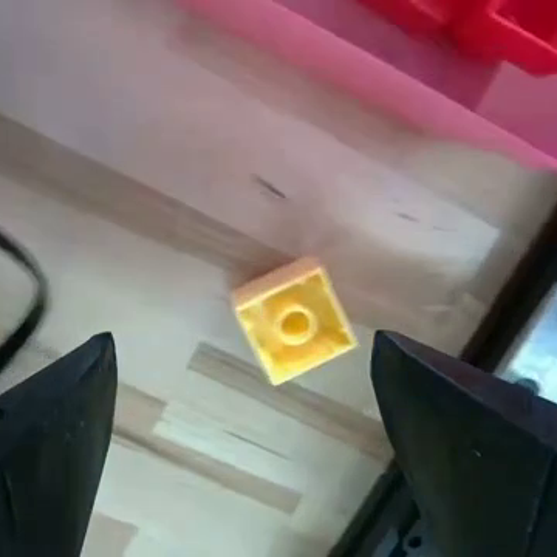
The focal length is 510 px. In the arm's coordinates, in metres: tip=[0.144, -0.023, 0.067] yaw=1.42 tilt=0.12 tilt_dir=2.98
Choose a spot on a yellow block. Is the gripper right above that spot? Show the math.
Yellow block: at (288, 308)
Where the gripper would land: (237, 278)
Error right in the picture ≈ 0.016 m
Error up in the picture ≈ -0.007 m
Picture right, in the arm's axes = (cos(yaw), sin(yaw)) = (cos(1.42), sin(1.42)) = (0.150, 0.989)
Picture up, in the arm's axes = (-sin(yaw), cos(yaw)) = (-0.989, 0.150)
Move = error right × picture right + error up × picture up = 0.016 × (0.150, 0.989) + (-0.007) × (-0.989, 0.150) = (0.009, 0.015) m
Goal = tip + move = (0.144, -0.023) + (0.009, 0.015) = (0.153, -0.008) m
Length of the move = √(0.009² + 0.015²) = 0.017 m
Lined up (within 0.02 m)? 0.017 < 0.02, so yes
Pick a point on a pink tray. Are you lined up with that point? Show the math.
Pink tray: at (398, 75)
Where the gripper would land: (237, 278)
Error right in the picture ≈ 0.031 m
Error up in the picture ≈ 0.060 m
Picture right, in the arm's axes = (cos(yaw), sin(yaw)) = (cos(1.42), sin(1.42)) = (0.150, 0.989)
Picture up, in the arm's axes = (-sin(yaw), cos(yaw)) = (-0.989, 0.150)
Move = error right × picture right + error up × picture up = 0.031 × (0.150, 0.989) + 0.060 × (-0.989, 0.150) = (-0.055, 0.040) m
Goal = tip + move = (0.144, -0.023) + (-0.055, 0.040) = (0.089, 0.017) m
Length of the move = √((-0.055)² + 0.040²) = 0.068 m
Lined up (within 0.02 m)? 0.068 ≥ 0.02, so no
